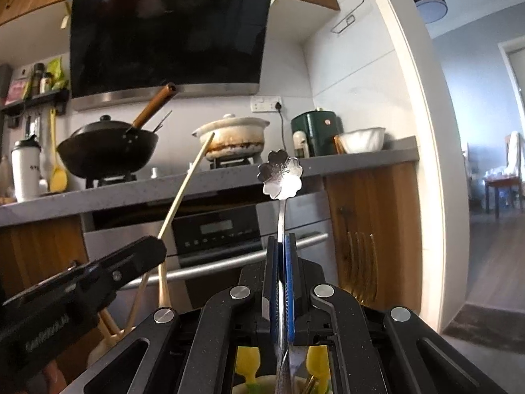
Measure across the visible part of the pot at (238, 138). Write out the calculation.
Real size: about 14.2 cm
Edge pixels: (229, 113), (233, 158)
Size in pixels = sqrt((233 - 229)^2 + (158 - 113)^2) = 45 px
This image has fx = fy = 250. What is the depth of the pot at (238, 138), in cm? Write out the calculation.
Distance from the camera = focal length * real size / size in pixels = 250 * 14.2 / 45 = 78.9 cm
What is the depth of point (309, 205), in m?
0.608
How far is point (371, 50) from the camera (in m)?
0.901
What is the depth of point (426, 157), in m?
0.776
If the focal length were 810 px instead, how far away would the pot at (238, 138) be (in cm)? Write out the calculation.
Distance from the camera = focal length * real size / size in pixels = 810 * 14.2 / 45 = 255.6 cm
